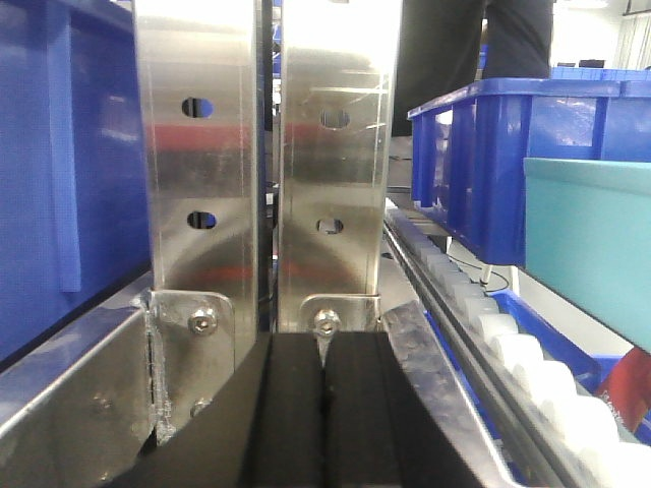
**between pixel <529, 409> and the blue bin @ <590, 244> which is further from camera
Answer in a sentence.**
From the camera's viewpoint, the farther of pixel <529, 409> and the blue bin @ <590, 244> is the blue bin @ <590, 244>.

**At what distance from the camera does pixel <26, 394> appear? Tell me briefly.**
The distance between the lens and pixel <26, 394> is 0.174 metres.

**From where this photo was taken, how far away is pixel <461, 170>? Tell me briefly.**
The camera is separated from pixel <461, 170> by 0.540 metres.

**Give me the depth of pixel <298, 125>. Tell me briefly.**
The range from the camera to pixel <298, 125> is 0.214 metres.

**Give me the range from the camera to pixel <605, 470>. Tell me briefly.**
The camera is separated from pixel <605, 470> by 0.216 metres.

